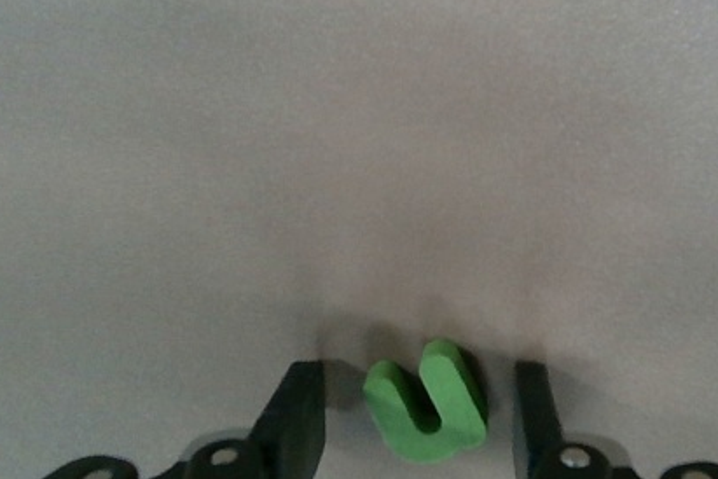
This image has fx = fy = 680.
Input: What gripper opening do I need for the green letter near (455, 401) in cm? Number only.
Output: 2.5
Input: How far does the green letter near (455, 401) lie from the point of view of this shot in cm? Number only.
Output: 14.9
